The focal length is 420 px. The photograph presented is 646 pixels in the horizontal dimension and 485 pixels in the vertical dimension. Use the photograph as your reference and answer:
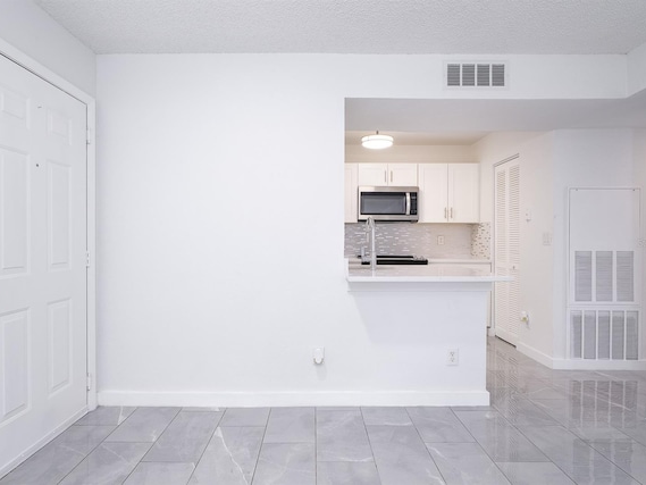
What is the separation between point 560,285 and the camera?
386cm

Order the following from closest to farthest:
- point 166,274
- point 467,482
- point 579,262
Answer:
point 467,482, point 166,274, point 579,262

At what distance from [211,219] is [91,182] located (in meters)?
0.80

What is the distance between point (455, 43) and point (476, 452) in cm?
245

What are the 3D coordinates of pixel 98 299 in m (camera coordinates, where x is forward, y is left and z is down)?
(2.87, 1.53, 0.39)

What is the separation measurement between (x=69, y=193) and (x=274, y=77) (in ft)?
4.90

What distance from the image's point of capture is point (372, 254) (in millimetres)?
3123

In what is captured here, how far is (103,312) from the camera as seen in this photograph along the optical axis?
9.44ft

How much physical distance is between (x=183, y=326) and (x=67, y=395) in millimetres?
768

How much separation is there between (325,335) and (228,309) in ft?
2.25

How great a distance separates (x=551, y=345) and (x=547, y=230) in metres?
1.06

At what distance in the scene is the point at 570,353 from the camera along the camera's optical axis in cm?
387

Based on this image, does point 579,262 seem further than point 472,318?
Yes

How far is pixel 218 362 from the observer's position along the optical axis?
114 inches

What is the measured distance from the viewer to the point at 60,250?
2.45m

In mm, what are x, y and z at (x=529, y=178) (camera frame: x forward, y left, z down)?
(4278, -2067, -636)

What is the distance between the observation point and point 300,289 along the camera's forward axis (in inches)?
115

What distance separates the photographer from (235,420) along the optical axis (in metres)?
2.67

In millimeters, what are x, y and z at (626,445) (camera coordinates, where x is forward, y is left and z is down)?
(2389, -1688, 1132)

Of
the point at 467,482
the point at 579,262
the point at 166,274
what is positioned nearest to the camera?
the point at 467,482

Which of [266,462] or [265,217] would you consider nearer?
[266,462]

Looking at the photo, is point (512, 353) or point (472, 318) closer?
point (472, 318)

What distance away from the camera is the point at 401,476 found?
203 centimetres
